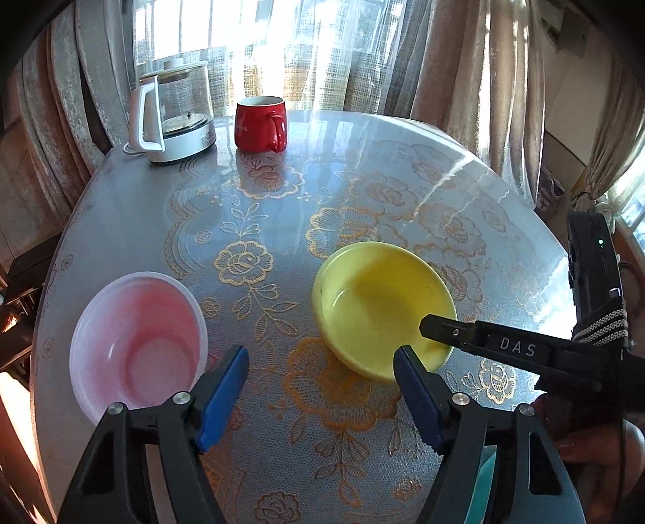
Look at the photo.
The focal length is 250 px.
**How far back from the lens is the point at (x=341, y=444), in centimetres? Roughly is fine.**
15 centimetres

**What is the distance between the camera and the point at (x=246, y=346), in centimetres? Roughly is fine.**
18 centimetres

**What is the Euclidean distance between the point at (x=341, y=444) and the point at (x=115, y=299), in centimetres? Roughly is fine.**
20 centimetres

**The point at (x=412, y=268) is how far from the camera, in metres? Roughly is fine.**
0.20 metres

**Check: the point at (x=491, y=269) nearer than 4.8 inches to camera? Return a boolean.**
false

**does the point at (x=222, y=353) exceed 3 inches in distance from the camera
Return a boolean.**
true

